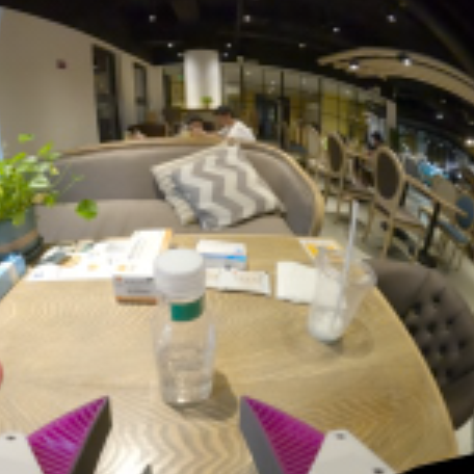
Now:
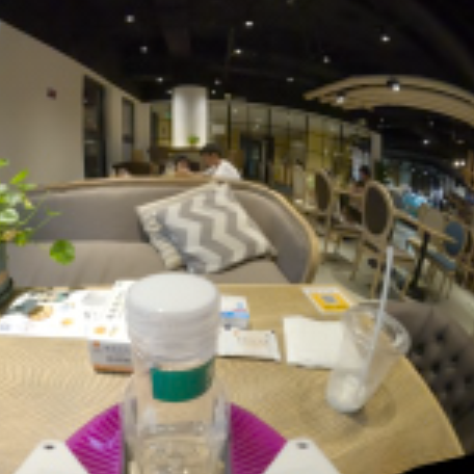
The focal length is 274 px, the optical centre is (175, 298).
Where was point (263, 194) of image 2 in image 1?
[272, 154]
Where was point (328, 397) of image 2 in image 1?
[309, 327]
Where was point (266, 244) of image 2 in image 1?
[275, 201]
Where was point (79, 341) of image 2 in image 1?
[104, 281]
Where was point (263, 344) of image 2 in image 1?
[256, 282]
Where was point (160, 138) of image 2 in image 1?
[173, 100]
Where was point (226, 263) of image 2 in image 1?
[236, 218]
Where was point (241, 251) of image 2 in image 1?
[251, 207]
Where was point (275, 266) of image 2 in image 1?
[285, 222]
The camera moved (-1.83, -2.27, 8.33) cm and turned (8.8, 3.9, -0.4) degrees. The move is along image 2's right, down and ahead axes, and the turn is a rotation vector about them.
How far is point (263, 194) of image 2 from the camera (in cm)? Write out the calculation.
Same point in image 1: (272, 154)
Lens distortion: too large to triangulate
Estimated depth ≈ 125.7 cm
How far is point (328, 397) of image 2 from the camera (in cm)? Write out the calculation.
Same point in image 1: (309, 327)
Lens distortion: too large to triangulate
Estimated depth ≈ 27.4 cm
